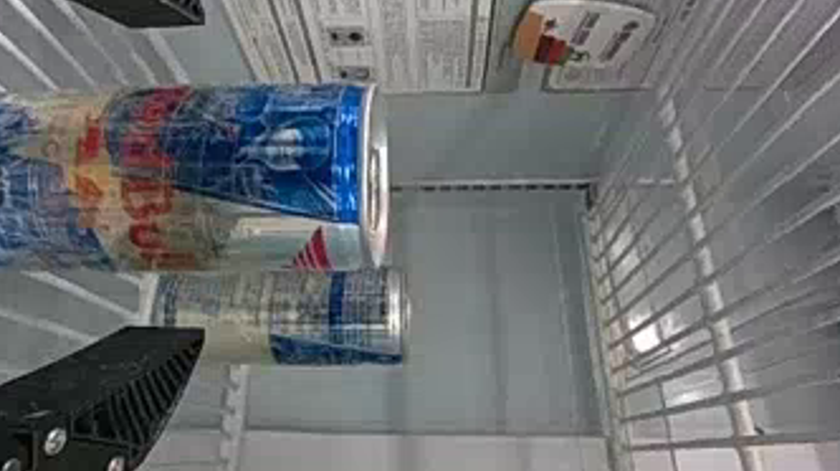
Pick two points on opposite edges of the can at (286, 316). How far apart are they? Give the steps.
Physical size: about 12.9 cm
Edge pixels: (155, 316), (408, 316)
Size in the image = 408 - 155 = 253 px
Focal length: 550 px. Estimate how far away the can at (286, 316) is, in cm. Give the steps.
Depth = focal length * physical size / size in the image = 550 * 12.9 / 253 = 28.0 cm
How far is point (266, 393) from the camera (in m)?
0.426
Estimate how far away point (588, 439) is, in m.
0.388
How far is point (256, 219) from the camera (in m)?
0.133
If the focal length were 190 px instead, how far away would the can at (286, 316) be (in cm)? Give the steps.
Depth = focal length * physical size / size in the image = 190 * 12.9 / 253 = 9.7 cm
